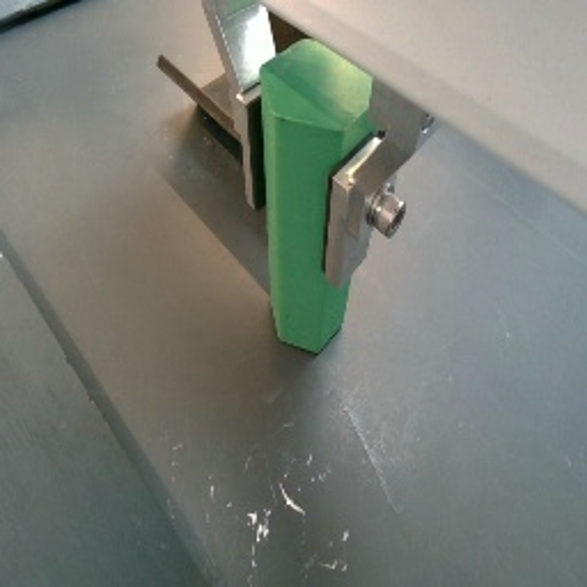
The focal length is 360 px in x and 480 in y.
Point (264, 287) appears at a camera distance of 201 mm.
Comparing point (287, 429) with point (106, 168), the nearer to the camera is point (287, 429).
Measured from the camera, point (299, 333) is 179 mm away.
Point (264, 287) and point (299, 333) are 34 mm apart.
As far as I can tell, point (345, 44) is 82 mm from the camera.
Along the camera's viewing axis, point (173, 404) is 170 mm out.
